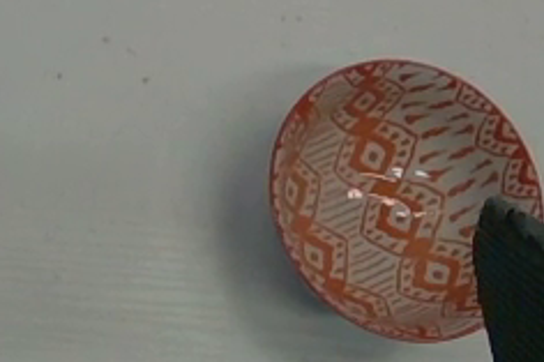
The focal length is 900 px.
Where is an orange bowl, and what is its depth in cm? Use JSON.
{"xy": [393, 151], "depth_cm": 41.1}
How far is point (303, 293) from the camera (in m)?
0.394
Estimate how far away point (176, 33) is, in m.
0.422
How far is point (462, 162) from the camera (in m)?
0.403
